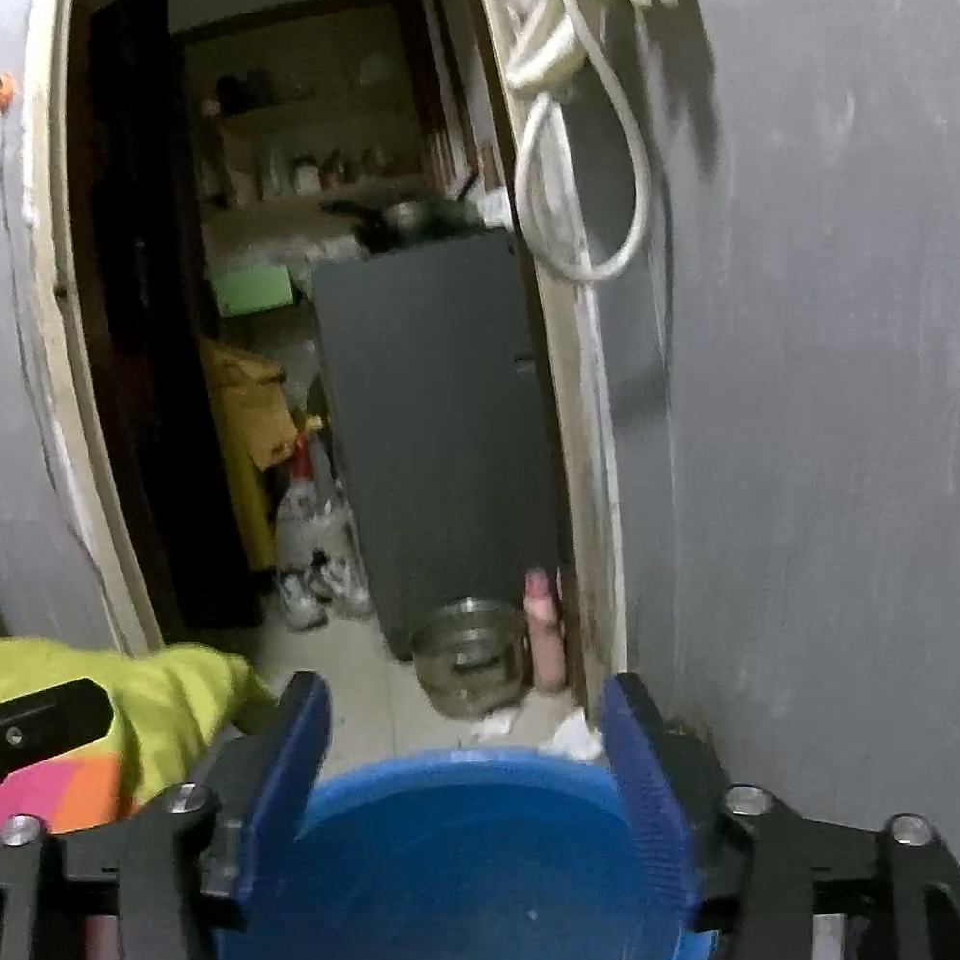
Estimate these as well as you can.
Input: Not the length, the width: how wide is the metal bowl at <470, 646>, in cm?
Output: About 20.6 centimetres
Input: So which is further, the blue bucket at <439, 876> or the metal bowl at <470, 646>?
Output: The metal bowl
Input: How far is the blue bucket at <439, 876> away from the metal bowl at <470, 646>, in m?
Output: About 0.695 metres
